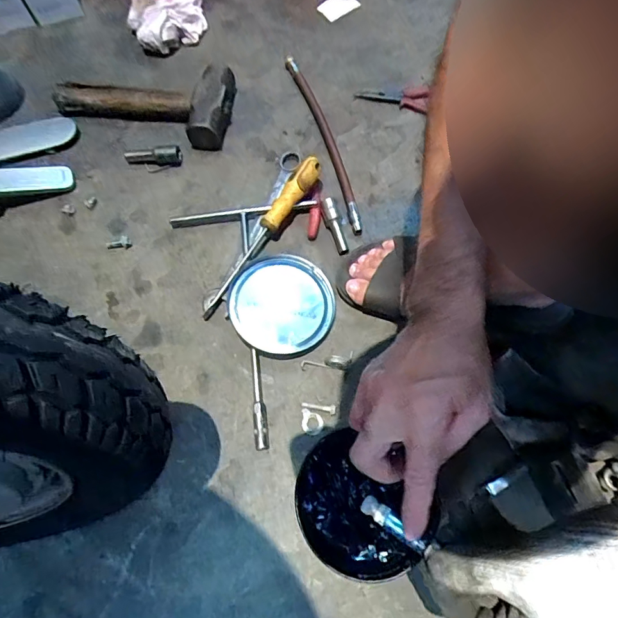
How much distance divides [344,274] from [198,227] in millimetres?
213

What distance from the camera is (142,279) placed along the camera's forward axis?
570 millimetres

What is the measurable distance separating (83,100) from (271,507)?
2.086 feet

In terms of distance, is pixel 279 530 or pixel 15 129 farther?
pixel 15 129

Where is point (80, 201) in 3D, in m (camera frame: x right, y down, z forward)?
(-0.319, -0.150, 0.612)

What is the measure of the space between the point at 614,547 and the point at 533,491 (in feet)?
0.814

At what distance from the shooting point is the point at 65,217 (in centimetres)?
61.1

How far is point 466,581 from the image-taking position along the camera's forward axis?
0.266 m

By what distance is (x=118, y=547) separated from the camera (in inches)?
17.92

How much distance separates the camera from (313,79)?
72.2cm

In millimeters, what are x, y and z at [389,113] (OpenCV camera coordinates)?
(125, -303, 680)

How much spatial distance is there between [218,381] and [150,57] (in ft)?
1.928

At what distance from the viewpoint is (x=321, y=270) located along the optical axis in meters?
0.554

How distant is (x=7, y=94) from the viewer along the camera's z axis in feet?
2.236

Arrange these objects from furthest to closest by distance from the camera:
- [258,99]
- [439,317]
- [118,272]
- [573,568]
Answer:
1. [258,99]
2. [118,272]
3. [439,317]
4. [573,568]

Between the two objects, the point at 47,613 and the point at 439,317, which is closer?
the point at 439,317

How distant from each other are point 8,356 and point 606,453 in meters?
0.517

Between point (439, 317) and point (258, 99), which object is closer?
point (439, 317)

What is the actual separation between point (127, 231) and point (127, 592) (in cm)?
42.4

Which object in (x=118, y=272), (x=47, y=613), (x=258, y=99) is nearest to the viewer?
(x=47, y=613)

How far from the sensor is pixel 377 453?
298mm

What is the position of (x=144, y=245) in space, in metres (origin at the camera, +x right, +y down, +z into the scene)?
(-0.221, -0.086, 0.590)

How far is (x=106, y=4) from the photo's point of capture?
2.547 ft
